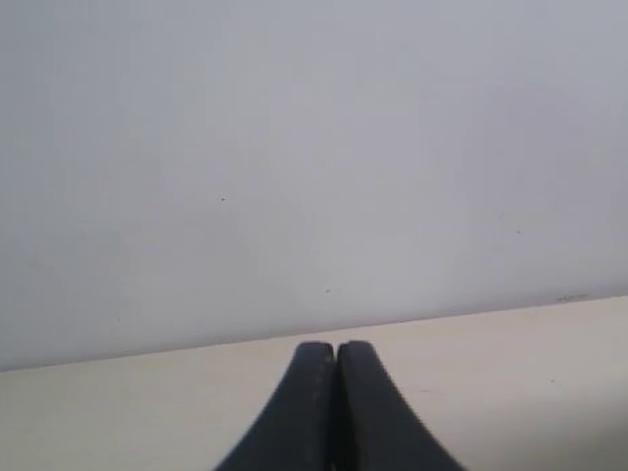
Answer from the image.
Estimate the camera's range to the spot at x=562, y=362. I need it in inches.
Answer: 23.0 inches or so.
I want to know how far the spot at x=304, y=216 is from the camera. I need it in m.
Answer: It's 0.697 meters away.
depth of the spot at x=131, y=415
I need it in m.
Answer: That's 0.638 meters.
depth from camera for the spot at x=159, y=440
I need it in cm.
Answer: I'd estimate 59.0 centimeters.
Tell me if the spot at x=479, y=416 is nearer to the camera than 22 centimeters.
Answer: no
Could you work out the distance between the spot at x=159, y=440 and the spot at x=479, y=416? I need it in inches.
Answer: approx 10.9 inches
